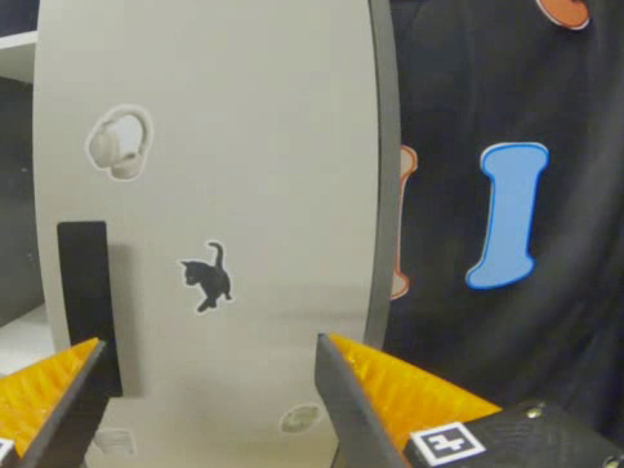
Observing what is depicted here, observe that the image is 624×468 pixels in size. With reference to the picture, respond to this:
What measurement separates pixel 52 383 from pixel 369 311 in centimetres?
28.0

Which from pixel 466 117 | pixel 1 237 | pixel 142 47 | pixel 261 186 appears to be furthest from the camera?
pixel 466 117

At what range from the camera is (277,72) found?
270 mm

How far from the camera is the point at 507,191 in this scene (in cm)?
73.5

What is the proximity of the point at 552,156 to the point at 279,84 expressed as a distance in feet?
2.224

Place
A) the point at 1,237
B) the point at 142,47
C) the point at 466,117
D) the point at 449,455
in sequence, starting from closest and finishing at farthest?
the point at 449,455 → the point at 142,47 → the point at 1,237 → the point at 466,117

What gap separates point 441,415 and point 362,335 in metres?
0.257

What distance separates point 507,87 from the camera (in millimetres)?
676

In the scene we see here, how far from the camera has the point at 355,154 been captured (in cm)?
31.1

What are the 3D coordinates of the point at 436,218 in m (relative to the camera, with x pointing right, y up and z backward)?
(0.230, 0.025, -0.743)

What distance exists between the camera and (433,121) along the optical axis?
688 millimetres

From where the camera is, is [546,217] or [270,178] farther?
[546,217]

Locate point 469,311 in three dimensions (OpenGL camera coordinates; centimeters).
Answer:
(33.2, -18.7, -81.0)

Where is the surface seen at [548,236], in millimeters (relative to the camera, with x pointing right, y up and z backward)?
(498, -26, -769)

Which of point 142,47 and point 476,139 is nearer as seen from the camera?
point 142,47

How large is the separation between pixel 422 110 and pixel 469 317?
0.475 metres

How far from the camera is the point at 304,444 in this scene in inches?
14.58

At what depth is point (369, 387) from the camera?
0.126 meters

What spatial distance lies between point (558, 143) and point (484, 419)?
80.4cm

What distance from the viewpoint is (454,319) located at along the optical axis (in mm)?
813

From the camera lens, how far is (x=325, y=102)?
0.291 meters

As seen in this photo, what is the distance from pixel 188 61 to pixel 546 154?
72.6cm

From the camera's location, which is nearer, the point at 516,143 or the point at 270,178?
the point at 270,178
